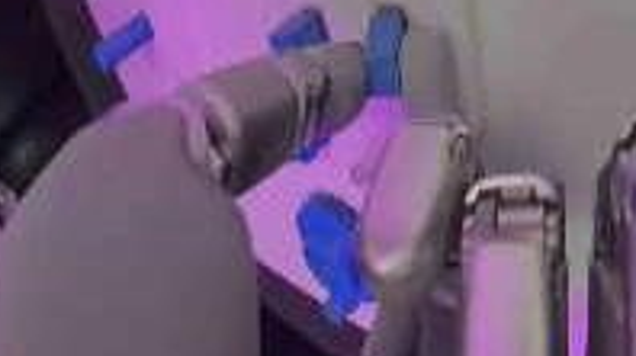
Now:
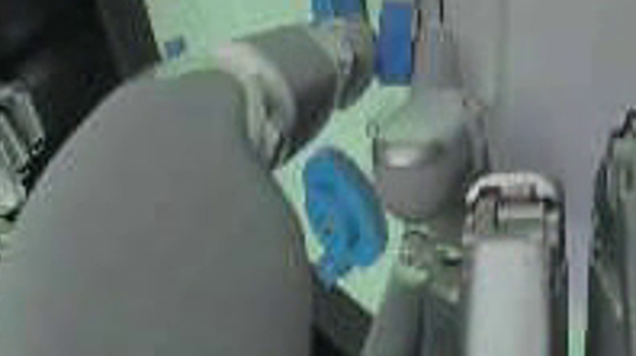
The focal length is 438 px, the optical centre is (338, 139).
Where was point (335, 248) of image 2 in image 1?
[338, 287]
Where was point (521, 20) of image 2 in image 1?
[495, 44]
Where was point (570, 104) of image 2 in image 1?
[556, 120]
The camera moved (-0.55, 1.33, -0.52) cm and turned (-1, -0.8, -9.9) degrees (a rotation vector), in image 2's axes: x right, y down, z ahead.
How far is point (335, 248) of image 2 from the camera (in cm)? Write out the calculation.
Same point in image 1: (338, 287)
Lens distortion: too large to triangulate
Estimated depth ≈ 24.9 cm
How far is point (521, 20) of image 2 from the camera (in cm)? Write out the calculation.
Same point in image 1: (495, 44)
Lens distortion: too large to triangulate
Estimated depth ≈ 12.5 cm
